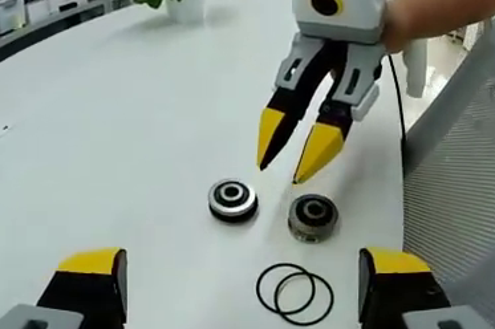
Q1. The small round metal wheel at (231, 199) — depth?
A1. 23.2cm or so.

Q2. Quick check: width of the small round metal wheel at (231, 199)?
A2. 4.2cm wide.

